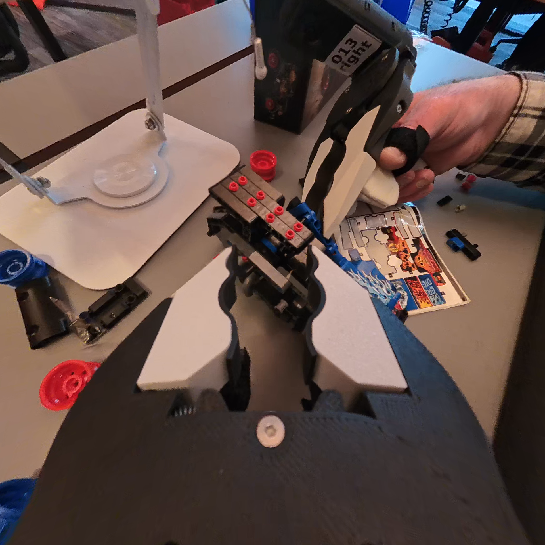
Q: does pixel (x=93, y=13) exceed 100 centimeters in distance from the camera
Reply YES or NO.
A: YES
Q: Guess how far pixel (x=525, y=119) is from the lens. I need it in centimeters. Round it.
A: About 19 centimeters from the camera.
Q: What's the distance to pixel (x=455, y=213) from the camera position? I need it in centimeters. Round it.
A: Roughly 27 centimeters.
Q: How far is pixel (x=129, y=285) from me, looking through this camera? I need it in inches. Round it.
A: It's roughly 8 inches from the lens.
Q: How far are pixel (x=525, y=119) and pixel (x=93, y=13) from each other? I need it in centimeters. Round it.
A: That's roughly 314 centimeters.
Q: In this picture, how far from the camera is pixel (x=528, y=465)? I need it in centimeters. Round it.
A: Depth: 15 centimeters.
